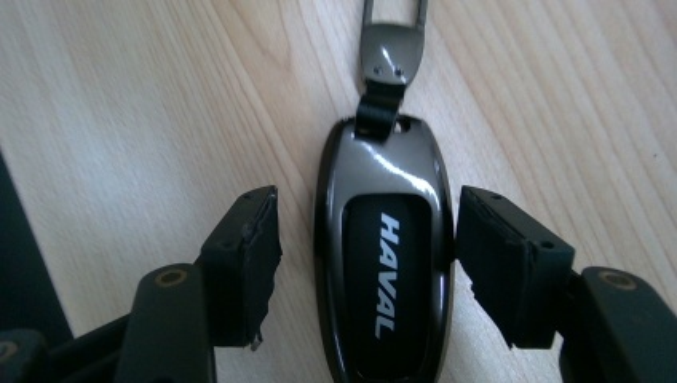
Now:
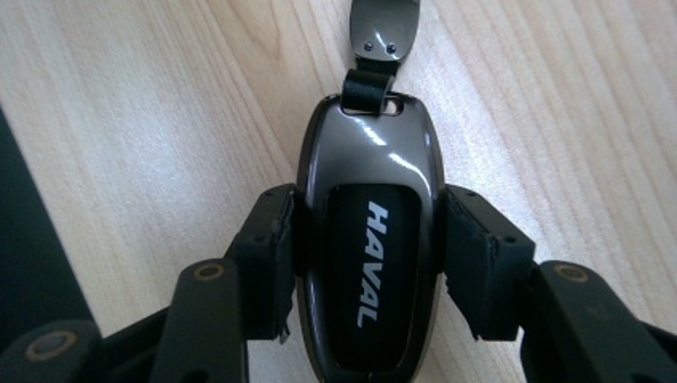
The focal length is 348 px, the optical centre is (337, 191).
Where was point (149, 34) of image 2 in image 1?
[156, 43]
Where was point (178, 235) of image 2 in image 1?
[179, 248]
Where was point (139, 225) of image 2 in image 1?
[136, 238]
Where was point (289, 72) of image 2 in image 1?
[300, 84]
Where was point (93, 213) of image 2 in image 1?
[84, 225]
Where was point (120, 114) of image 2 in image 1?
[121, 121]
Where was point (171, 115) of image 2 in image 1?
[177, 124]
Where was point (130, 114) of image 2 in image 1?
[131, 121]
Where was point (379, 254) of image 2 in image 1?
[393, 264]
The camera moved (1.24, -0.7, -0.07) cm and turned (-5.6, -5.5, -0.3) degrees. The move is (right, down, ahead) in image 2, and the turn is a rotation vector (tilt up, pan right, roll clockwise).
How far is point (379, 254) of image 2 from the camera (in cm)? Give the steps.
Same point in image 1: (393, 264)
Lens distortion: small
Corrected for the turn = (393, 264) rotated by (5.6, 5.5, 0.3) degrees = (426, 231)
Shift in x = 426 - 379 = 47 px
Pixels from centre = 426 - 337 = 89 px
Depth = (focal length · move right - pixels from centre · move ahead) / shift = (348 · 1.24 - 89 · (-0.07)) / 47 = (431.52 - (-6.23)) / 47 = 437.75 / 47 = 9.3 cm
